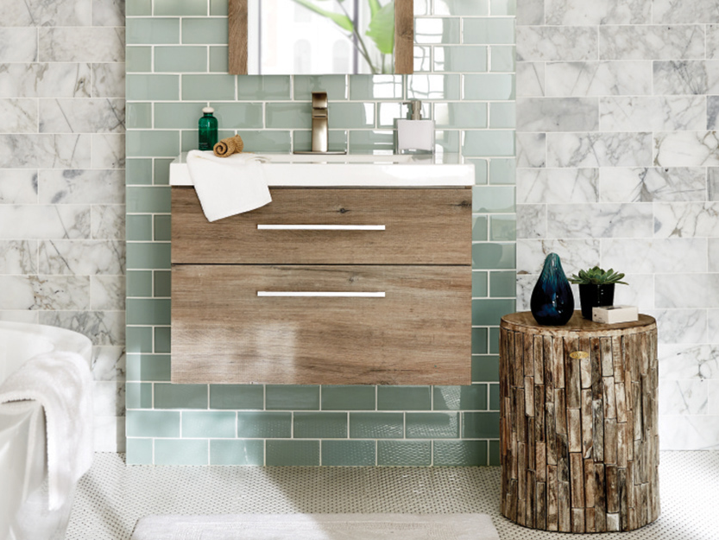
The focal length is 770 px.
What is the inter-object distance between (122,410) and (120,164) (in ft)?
3.19

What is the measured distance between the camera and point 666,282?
3011 millimetres

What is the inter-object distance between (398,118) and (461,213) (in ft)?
2.01

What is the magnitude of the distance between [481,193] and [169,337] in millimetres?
1274

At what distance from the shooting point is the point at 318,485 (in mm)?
2708

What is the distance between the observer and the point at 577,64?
9.67 feet

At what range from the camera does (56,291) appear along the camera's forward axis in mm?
2976

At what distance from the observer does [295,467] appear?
9.44 feet

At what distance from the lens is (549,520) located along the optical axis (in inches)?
90.9

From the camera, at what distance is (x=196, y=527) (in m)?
2.35

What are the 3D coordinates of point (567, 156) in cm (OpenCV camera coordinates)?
(81, -44, 298)

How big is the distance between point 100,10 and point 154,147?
23.5 inches

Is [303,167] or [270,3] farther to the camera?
[270,3]

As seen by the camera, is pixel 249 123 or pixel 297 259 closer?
pixel 297 259

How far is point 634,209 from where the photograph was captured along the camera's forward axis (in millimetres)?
2994

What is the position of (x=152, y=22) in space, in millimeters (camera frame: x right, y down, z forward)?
(-745, -891, 2746)

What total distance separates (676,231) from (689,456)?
34.5 inches

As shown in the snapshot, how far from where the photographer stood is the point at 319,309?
235cm

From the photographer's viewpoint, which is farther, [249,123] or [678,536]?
[249,123]

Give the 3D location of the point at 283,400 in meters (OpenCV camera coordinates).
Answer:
(-0.29, 0.49, 2.88)

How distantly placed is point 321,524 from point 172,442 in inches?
31.1
